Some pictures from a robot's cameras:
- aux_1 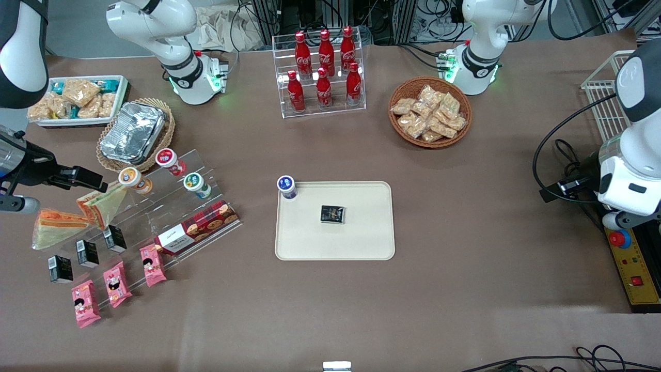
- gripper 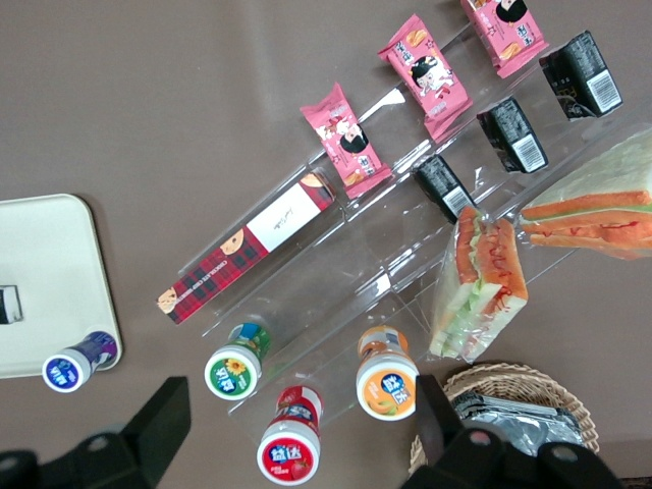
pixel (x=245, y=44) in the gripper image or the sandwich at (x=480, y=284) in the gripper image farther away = pixel (x=245, y=44) in the gripper image
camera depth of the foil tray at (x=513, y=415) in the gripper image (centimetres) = 49.2
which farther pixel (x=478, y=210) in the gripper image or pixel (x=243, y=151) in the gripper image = pixel (x=243, y=151) in the gripper image
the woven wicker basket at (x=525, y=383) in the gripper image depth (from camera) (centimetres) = 53.1
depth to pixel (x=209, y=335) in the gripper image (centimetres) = 58.1
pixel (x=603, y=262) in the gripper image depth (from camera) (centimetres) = 52.4
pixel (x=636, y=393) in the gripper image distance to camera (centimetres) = 55.6
